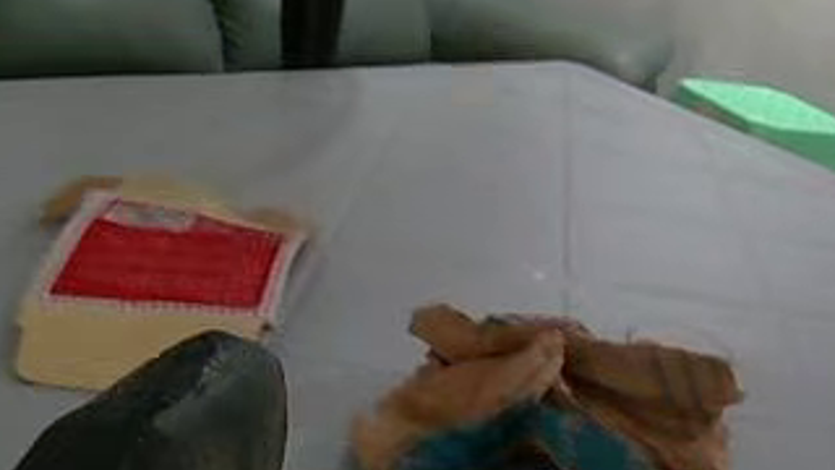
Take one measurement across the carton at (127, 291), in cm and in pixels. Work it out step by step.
Actual size ≈ 8.6 cm
Edges: (38, 268), (271, 328)
Size in the image = √((271 − 38)² + (328 − 268)²) = 241 px
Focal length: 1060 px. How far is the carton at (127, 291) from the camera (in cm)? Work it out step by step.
Depth = focal length × actual size / size in the image = 1060 × 8.6 / 241 = 37.8 cm
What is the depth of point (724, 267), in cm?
55.2
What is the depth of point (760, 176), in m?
0.741
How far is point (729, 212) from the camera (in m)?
0.648
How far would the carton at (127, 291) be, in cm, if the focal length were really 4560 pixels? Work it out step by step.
Depth = focal length × actual size / size in the image = 4560 × 8.6 / 241 = 162.7 cm
